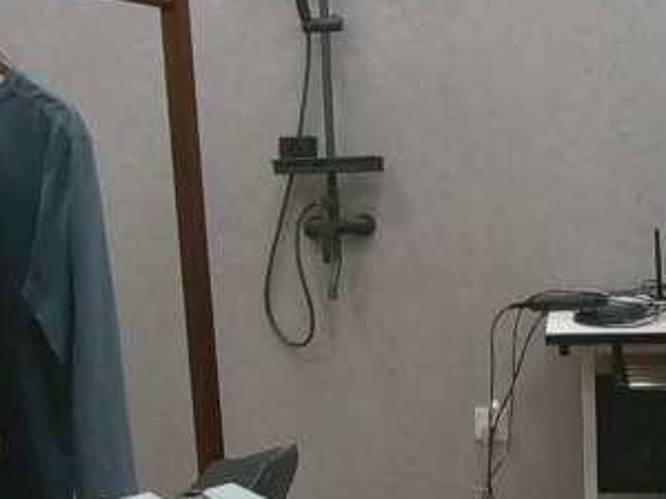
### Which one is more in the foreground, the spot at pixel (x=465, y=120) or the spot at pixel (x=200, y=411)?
spot at pixel (x=200, y=411)

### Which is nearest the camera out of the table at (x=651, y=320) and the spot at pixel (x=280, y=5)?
table at (x=651, y=320)

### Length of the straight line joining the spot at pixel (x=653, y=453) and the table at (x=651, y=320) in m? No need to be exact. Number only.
0.4

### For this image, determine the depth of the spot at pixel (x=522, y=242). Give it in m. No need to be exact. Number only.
2.3

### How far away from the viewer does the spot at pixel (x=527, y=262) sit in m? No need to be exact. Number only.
2.3

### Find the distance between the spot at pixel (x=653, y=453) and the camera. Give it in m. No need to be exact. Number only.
2.1

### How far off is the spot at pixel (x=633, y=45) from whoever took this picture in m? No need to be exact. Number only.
2.2

